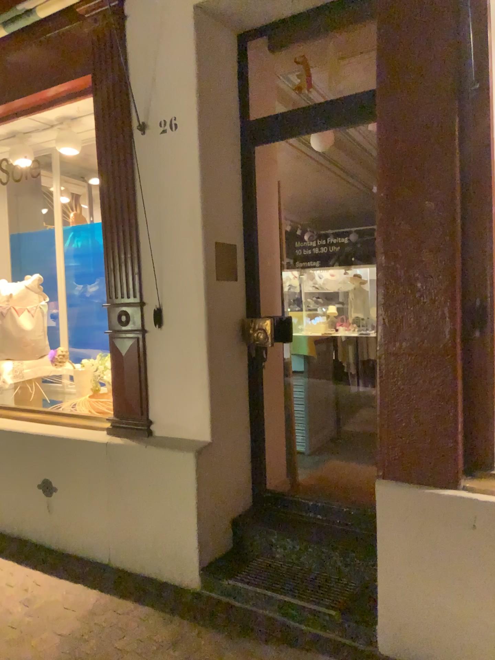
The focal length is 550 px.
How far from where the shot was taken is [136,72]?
2951 millimetres

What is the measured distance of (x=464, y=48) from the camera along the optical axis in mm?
2031

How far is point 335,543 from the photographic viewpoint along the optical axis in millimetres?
2689

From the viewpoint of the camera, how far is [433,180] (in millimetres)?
2092

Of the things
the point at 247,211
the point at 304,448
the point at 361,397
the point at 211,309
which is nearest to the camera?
the point at 211,309

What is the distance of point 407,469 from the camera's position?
2133 millimetres

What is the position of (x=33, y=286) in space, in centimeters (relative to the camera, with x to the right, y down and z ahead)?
(-166, -28, 428)

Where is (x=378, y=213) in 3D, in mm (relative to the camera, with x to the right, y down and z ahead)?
(528, -433, 2195)

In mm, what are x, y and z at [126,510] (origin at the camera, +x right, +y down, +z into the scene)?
(-649, 1015, 2980)

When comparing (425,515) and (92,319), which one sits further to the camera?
(92,319)

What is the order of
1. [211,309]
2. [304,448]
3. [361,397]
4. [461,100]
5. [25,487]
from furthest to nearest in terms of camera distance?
[361,397], [304,448], [25,487], [211,309], [461,100]

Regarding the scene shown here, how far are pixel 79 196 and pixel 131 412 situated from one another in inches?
89.9

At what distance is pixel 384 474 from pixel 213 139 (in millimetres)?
1850

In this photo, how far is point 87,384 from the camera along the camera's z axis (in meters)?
3.83

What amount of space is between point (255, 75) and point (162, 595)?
2860 mm

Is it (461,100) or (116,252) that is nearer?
(461,100)

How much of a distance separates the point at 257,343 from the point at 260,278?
38 cm

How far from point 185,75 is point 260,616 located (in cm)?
262

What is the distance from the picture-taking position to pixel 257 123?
118 inches

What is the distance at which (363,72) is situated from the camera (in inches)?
143

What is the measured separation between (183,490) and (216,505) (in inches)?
9.6

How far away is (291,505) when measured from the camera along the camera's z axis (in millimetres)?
3062
